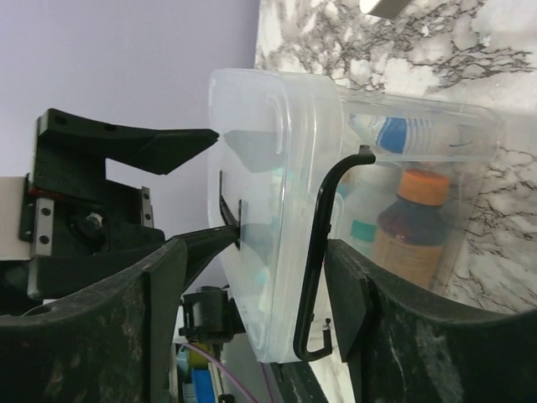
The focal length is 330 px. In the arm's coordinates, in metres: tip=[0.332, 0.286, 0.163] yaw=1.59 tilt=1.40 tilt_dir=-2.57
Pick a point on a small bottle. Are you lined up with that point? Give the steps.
Small bottle: pixel (411, 235)
Where the gripper would land if lowered vertically: (490, 241)
Error right in the picture ≈ -0.019 m
Error up in the picture ≈ 0.004 m
Picture right, in the arm's axes = (cos(yaw), sin(yaw)) = (cos(1.59), sin(1.59)) = (-0.019, 1.000)
Picture up, in the arm's axes = (-sin(yaw), cos(yaw)) = (-1.000, -0.019)
Move = error right × picture right + error up × picture up = -0.019 × (-0.019, 1.000) + 0.004 × (-1.000, -0.019) = (-0.004, -0.019) m
Goal = tip + move = (0.332, 0.286) + (-0.004, -0.019) = (0.328, 0.267) m
Distance to move = √((-0.004)² + (-0.019)²) = 0.019 m
Lined up (within 0.02 m)? 0.019 < 0.02, so yes
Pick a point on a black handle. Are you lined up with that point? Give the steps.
Black handle: pixel (317, 228)
Where the gripper would land if lowered vertically: (490, 241)
Error right in the picture ≈ 0.021 m, after correcting for the viewing angle (in raw pixels, the point is left of the landing spot)
Error up in the picture ≈ 0.006 m
Picture right, in the arm's axes = (cos(yaw), sin(yaw)) = (cos(1.59), sin(1.59)) = (-0.019, 1.000)
Picture up, in the arm's axes = (-sin(yaw), cos(yaw)) = (-1.000, -0.019)
Move = error right × picture right + error up × picture up = 0.021 × (-0.019, 1.000) + 0.006 × (-1.000, -0.019) = (-0.006, 0.021) m
Goal = tip + move = (0.332, 0.286) + (-0.006, 0.021) = (0.326, 0.307) m
Distance to move = √((-0.006)² + 0.021²) = 0.022 m
Lined up (within 0.02 m)? 0.022 ≥ 0.02, so no
